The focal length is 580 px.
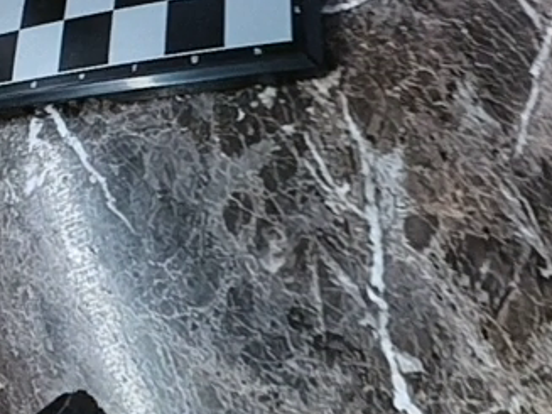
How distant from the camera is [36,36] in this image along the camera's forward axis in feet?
0.979

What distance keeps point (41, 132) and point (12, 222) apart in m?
0.052

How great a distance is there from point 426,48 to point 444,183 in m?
0.067

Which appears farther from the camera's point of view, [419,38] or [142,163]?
[142,163]

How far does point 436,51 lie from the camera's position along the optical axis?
263mm

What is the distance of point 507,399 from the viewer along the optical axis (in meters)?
0.231

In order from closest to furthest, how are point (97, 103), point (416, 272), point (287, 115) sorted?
point (416, 272), point (287, 115), point (97, 103)

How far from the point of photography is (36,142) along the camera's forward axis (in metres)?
0.305

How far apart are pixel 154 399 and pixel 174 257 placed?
0.229 ft

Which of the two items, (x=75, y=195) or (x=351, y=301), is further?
(x=75, y=195)

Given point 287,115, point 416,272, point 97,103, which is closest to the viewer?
point 416,272

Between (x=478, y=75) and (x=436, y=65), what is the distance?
0.82 inches

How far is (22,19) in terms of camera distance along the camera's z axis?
30.3 centimetres

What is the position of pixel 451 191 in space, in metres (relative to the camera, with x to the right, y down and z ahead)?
(0.079, -0.006, 0.252)

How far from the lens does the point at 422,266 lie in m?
0.249

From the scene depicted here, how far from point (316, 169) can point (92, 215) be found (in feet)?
0.387

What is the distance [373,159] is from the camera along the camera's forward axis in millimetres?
262

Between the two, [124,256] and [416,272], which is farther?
[124,256]

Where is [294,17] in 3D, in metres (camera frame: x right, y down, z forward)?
(0.008, -0.089, 0.265)

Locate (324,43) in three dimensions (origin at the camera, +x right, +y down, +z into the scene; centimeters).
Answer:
(2.4, -8.0, 27.7)

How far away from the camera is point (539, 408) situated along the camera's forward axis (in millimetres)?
228

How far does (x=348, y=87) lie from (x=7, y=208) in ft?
0.647

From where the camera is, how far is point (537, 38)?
9.96 inches
